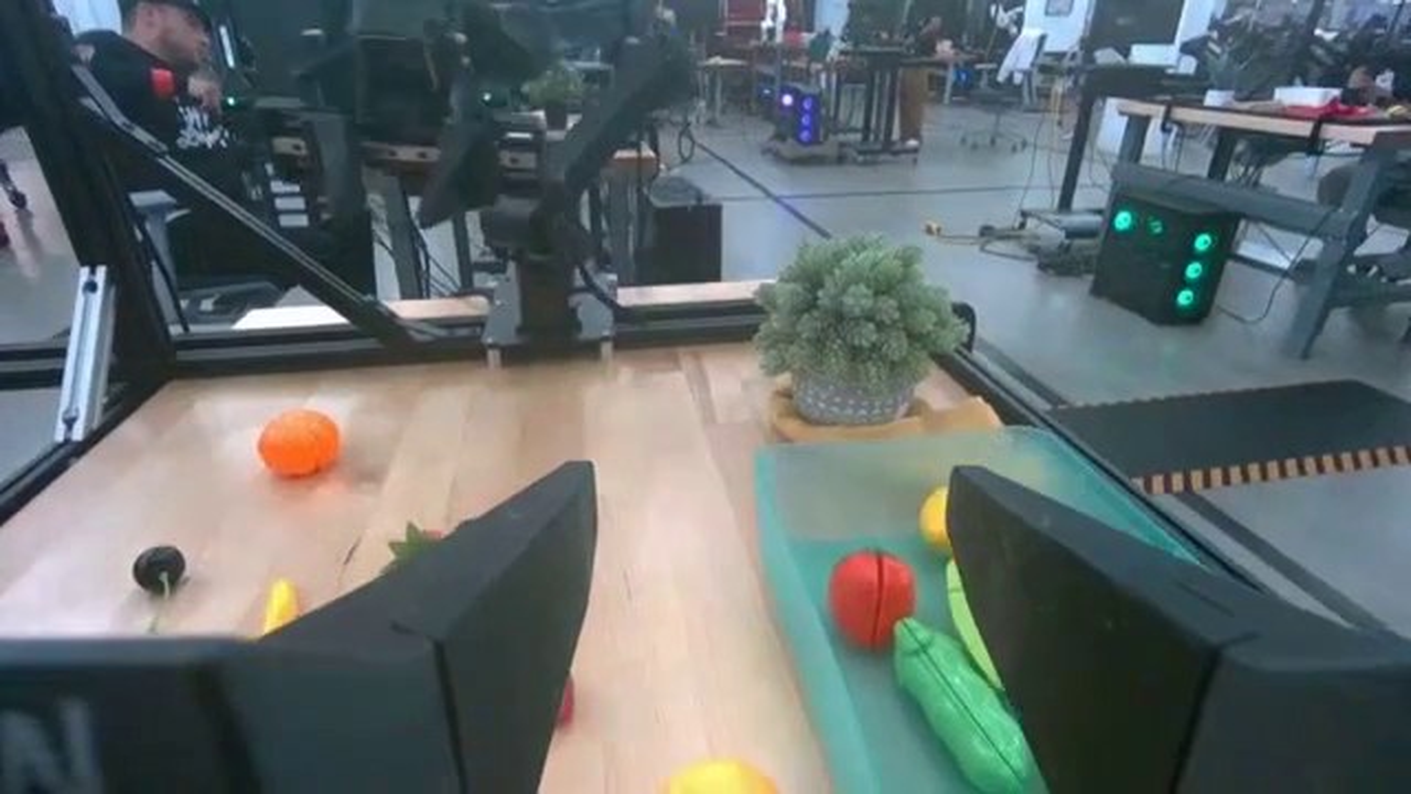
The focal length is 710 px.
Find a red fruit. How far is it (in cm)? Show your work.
Pixel: (874, 583)
Endpoints: (871, 552), (871, 647)
Span in the image = 647 - 552 = 95 px
Physical span: about 4.7 cm
Distance = focal length * physical span / span in the image = 710 * 4.7 / 95 = 35.1 cm
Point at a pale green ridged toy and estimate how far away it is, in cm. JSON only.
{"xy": [973, 720], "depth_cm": 29.6}
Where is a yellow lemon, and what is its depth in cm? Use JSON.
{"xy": [929, 508], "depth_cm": 42.4}
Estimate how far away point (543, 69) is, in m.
0.576
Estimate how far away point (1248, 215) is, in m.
3.096
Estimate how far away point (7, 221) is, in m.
3.496
